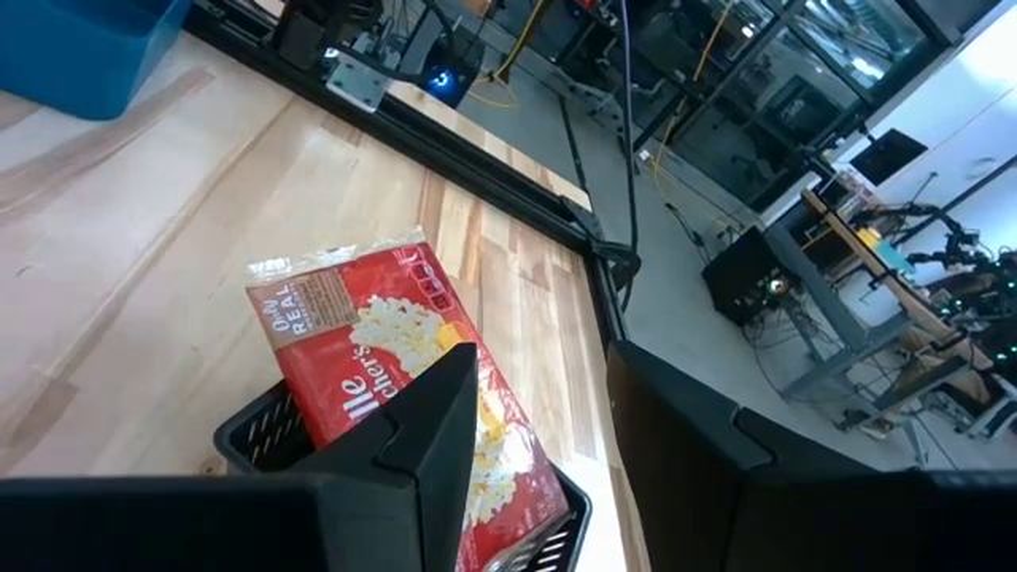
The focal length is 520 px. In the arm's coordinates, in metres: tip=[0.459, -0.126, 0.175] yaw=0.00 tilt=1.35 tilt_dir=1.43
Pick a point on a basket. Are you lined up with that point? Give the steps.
Basket: pixel (262, 439)
Where the gripper would land if lowered vertically: below the picture
Error right in the picture ≈ -0.043 m
Error up in the picture ≈ 0.058 m
Picture right, in the arm's axes = (cos(yaw), sin(yaw)) = (cos(0.00), sin(0.00)) = (1.000, 0.000)
Picture up, in the arm's axes = (-sin(yaw), cos(yaw)) = (0.000, 1.000)
Move = error right × picture right + error up × picture up = -0.043 × (1.000, 0.000) + 0.058 × (0.000, 1.000) = (-0.043, 0.058) m
Target = tip + move = (0.459, -0.126) + (-0.043, 0.058) = (0.416, -0.068) m
Distance to move = √((-0.043)² + 0.058²) = 0.072 m
Lined up (within 0.02 m)? 0.072 ≥ 0.02, so no
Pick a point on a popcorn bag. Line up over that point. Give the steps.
Popcorn bag: pixel (361, 315)
Where the gripper would land if lowered vertically: below the picture
Error right in the picture ≈ -0.028 m
Error up in the picture ≈ 0.107 m
Picture right, in the arm's axes = (cos(yaw), sin(yaw)) = (cos(0.00), sin(0.00)) = (1.000, 0.000)
Picture up, in the arm's axes = (-sin(yaw), cos(yaw)) = (0.000, 1.000)
Move = error right × picture right + error up × picture up = -0.028 × (1.000, 0.000) + 0.107 × (0.000, 1.000) = (-0.028, 0.107) m
Target = tip + move = (0.459, -0.126) + (-0.028, 0.107) = (0.431, -0.019) m
Distance to move = √((-0.028)² + 0.107²) = 0.111 m
Lined up already (within 0.02 m)? 0.111 ≥ 0.02, so no
